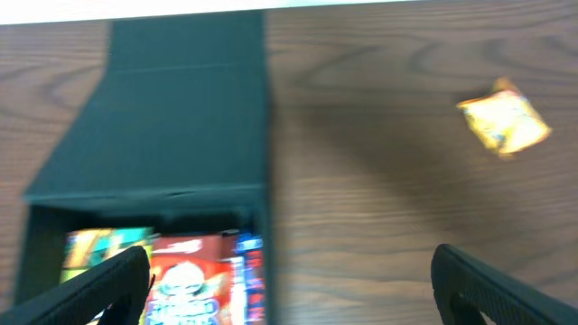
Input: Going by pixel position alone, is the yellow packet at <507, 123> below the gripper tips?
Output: no
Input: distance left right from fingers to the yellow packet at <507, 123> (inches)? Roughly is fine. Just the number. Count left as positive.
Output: -9
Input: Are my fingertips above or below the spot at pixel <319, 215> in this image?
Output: below
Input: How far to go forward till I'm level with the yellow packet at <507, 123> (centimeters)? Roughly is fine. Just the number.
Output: 22
